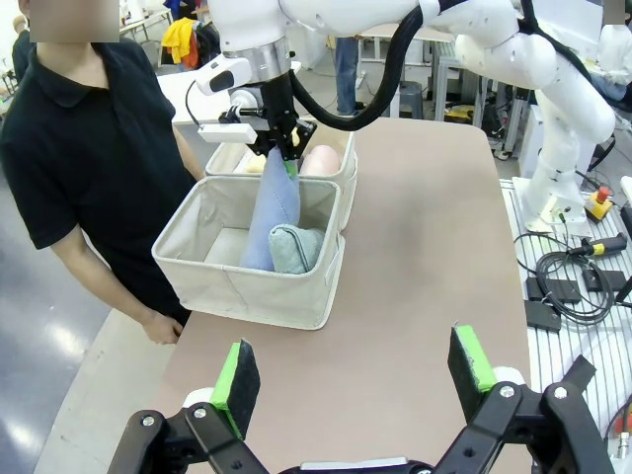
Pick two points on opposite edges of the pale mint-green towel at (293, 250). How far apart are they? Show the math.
Actual size ~ 6.8 cm
Endpoints: (290, 273), (298, 227)
Size in the image = sqrt((298 - 290)**2 + (273 - 227)**2) = 47 px
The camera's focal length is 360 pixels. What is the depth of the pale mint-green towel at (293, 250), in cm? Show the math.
Distance from the camera = focal length * actual size / size in the image = 360 * 6.8 / 47 = 52.1 cm
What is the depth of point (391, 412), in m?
0.470
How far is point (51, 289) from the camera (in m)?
1.847
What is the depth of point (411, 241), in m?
0.691
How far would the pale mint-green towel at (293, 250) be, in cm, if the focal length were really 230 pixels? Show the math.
Distance from the camera = focal length * actual size / size in the image = 230 * 6.8 / 47 = 33.3 cm
